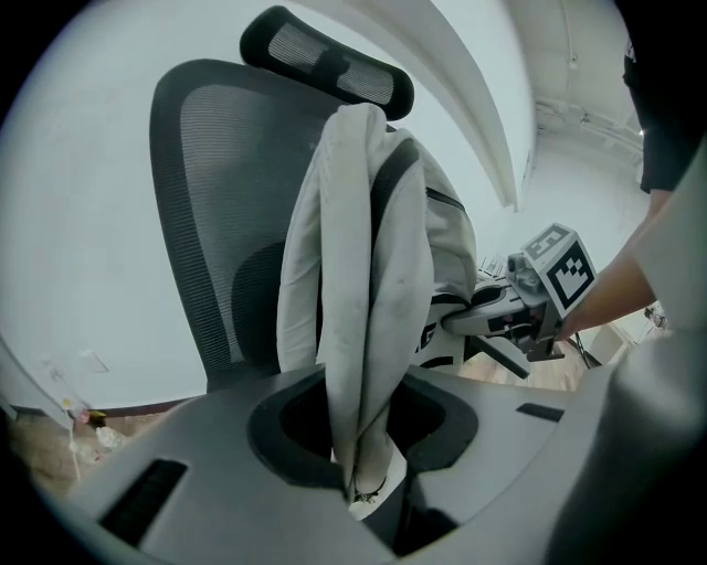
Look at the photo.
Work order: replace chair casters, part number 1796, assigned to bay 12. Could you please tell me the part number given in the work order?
The part number given is 1796.

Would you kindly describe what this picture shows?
A wide-angle view shows a light-coloured fabric item with dark stripes hanging in front of a mesh office chair, with a gripper carrying a black-and-white marker and part of a person's arm on the right.

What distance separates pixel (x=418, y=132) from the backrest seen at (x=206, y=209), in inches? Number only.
27.3

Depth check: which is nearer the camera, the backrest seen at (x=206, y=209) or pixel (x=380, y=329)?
pixel (x=380, y=329)

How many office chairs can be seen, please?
One office chair.

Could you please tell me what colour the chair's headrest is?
The chair's headrest is black.

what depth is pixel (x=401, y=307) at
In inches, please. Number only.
3.2

